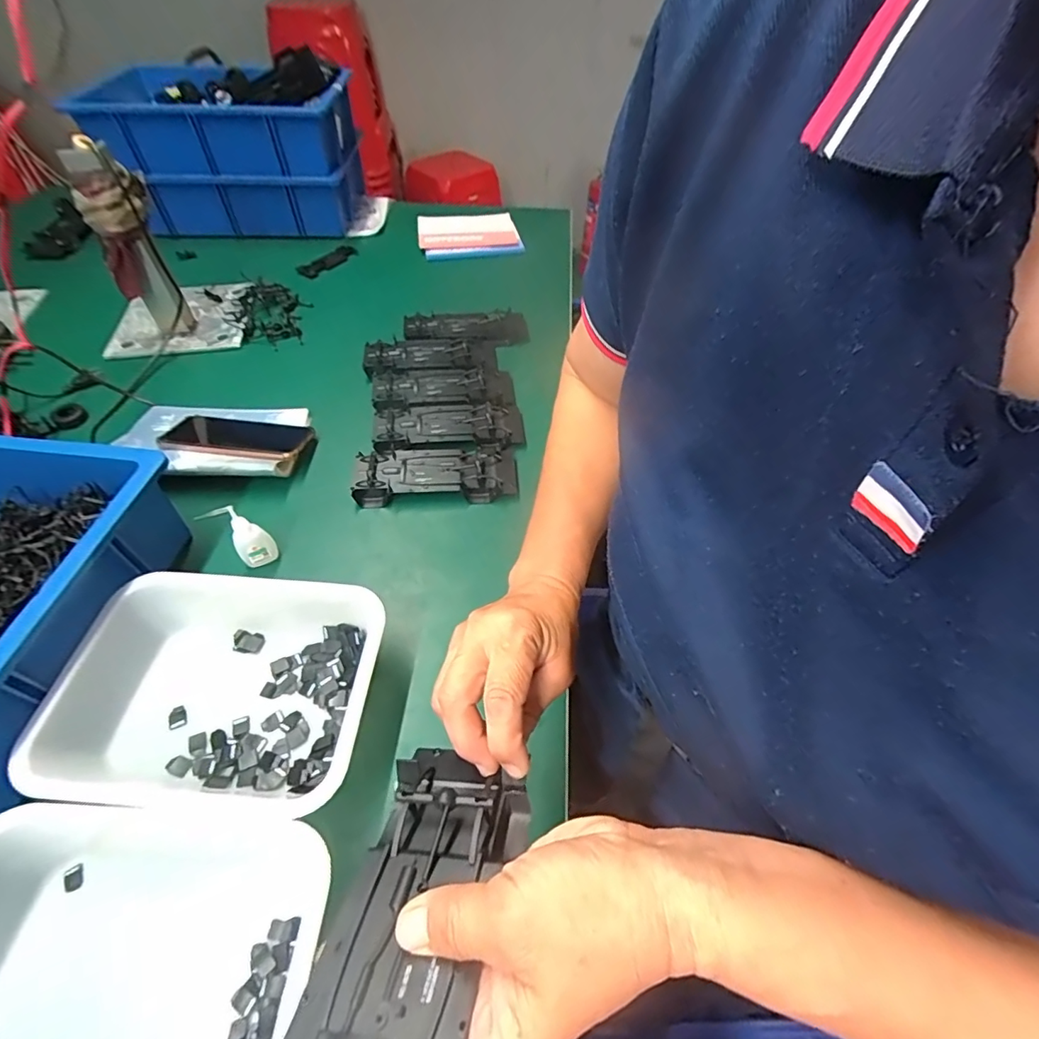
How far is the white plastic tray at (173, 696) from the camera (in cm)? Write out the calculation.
Opposite edges: (30, 719), (355, 740)
Physical span ≈ 28.1 cm
Span in pixels = √((355 - 30)² + (740 - 719)²) = 326 px
Focal length ≈ 500 px
Depth = focal length · physical span / span in pixels = 500 · 28.1 / 326 = 43.1 cm
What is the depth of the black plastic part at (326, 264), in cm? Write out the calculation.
Opposite edges: (299, 275), (355, 247)
Physical span ≈ 11.9 cm
Span in pixels = √((355 - 299)² + (275 - 247)²) = 63 px
Depth = focal length · physical span / span in pixels = 500 · 11.9 / 63 = 94.4 cm
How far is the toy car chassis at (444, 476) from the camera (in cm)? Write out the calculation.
Opposite edges: (353, 480), (517, 473)
Physical span ≈ 20.0 cm
Span in pixels = √((517 - 353)² + (480 - 473)²) = 164 px
Depth = focal length · physical span / span in pixels = 500 · 20.0 / 164 = 61.0 cm
